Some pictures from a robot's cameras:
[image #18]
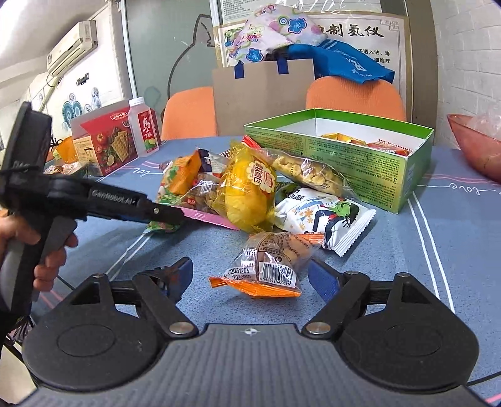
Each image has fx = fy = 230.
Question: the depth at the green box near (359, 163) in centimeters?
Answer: 24.5

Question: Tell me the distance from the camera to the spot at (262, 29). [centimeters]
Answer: 79.5

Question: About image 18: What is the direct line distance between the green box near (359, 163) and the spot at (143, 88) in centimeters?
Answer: 153.9

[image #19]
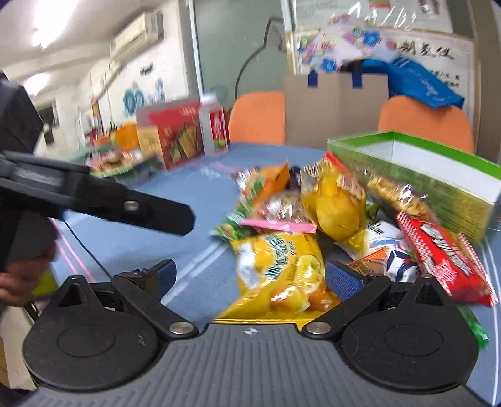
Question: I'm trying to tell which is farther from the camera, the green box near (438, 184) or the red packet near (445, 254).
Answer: green box

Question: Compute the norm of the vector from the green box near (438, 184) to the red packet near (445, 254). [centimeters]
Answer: 10.7

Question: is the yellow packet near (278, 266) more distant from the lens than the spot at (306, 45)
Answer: no

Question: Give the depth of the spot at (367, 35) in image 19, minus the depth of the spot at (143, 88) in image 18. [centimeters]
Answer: -62.0

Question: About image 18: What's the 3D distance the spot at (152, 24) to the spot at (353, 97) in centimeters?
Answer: 127.2

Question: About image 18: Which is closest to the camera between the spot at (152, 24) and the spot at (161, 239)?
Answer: spot at (161, 239)

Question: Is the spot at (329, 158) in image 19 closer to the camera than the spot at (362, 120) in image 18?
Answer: yes

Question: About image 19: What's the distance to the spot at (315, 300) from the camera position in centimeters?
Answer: 14.5

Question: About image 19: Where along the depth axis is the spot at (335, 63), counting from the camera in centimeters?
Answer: 71.0

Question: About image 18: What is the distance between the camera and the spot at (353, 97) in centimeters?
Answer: 66.2

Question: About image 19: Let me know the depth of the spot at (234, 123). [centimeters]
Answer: 111.9

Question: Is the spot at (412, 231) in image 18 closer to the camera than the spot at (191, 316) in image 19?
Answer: no

